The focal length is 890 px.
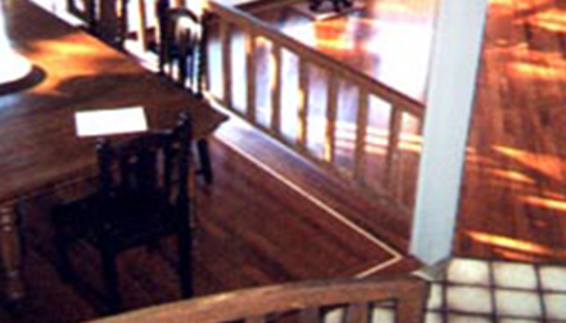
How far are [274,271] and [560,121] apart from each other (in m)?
2.49

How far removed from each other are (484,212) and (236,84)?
209 cm

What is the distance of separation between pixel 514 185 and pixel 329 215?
1.18m

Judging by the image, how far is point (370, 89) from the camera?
3943 millimetres

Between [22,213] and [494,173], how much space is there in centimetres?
255

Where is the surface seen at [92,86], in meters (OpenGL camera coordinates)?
(-0.87, 0.34, -4.09)

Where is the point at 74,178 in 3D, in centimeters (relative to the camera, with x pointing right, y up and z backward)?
(-81, -6, -348)

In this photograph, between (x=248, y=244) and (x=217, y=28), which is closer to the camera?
(x=248, y=244)

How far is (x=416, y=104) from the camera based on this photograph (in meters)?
3.81

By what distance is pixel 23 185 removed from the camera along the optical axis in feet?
11.1

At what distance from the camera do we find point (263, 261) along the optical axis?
4.06 m

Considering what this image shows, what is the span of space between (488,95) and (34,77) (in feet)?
10.0

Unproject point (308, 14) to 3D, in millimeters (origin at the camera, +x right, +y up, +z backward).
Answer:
(206, 1199, -7214)

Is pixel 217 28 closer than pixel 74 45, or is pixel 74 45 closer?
pixel 74 45

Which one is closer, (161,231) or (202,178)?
(161,231)

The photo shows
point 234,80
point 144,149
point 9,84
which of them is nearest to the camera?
point 144,149

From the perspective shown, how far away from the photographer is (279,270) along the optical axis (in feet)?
13.1

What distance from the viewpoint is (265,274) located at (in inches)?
156

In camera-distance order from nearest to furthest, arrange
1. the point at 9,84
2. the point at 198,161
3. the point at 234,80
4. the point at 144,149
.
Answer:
1. the point at 144,149
2. the point at 9,84
3. the point at 198,161
4. the point at 234,80

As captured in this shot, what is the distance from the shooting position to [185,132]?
133 inches

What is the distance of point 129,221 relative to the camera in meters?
3.60

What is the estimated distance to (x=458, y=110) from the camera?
3718 millimetres

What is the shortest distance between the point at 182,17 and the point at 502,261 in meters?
1.97
